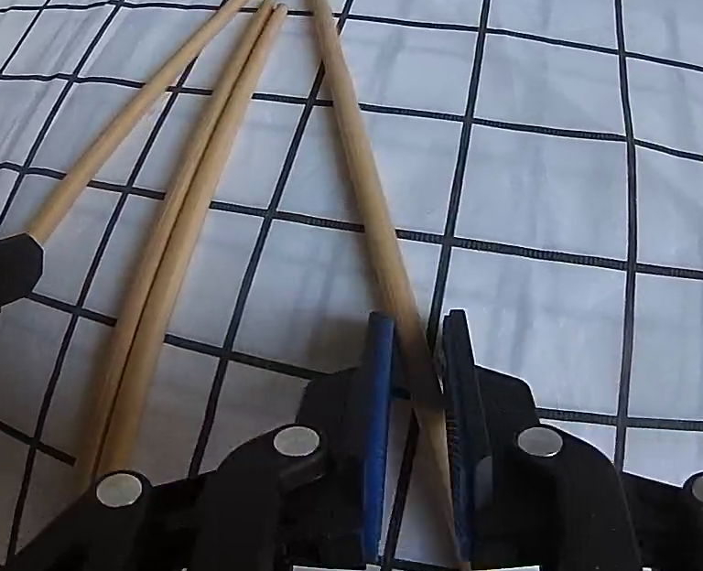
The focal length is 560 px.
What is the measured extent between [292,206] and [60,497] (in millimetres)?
99

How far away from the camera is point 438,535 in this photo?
0.11 m

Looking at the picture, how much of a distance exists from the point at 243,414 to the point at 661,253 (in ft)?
0.36

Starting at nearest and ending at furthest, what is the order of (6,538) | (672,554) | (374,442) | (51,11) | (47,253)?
(672,554) < (374,442) < (6,538) < (47,253) < (51,11)

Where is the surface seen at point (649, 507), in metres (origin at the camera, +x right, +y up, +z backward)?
(0.042, -0.034, -0.070)

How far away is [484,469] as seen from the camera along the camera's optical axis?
7.9cm

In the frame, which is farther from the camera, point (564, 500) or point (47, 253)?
point (47, 253)

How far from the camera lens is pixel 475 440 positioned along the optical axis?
0.08 metres

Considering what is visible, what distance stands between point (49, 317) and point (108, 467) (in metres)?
0.05

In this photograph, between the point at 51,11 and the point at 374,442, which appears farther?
the point at 51,11

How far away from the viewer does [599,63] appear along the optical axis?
0.15 meters

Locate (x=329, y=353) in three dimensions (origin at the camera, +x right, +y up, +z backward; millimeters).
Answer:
(-5, -16, -131)

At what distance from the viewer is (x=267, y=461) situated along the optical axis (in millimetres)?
79

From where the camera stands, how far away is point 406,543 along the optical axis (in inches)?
4.43

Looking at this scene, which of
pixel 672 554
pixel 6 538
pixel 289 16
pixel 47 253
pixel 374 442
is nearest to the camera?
pixel 672 554

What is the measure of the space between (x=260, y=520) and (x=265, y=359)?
0.07 meters

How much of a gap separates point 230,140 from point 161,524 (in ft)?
0.37

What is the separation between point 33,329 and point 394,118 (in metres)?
0.12

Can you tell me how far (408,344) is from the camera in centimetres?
12.8

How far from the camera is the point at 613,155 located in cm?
14.0

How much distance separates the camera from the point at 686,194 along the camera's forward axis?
0.13 m

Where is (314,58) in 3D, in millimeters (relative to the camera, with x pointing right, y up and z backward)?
(-13, 71, -167)

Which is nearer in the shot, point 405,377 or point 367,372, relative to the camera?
point 367,372
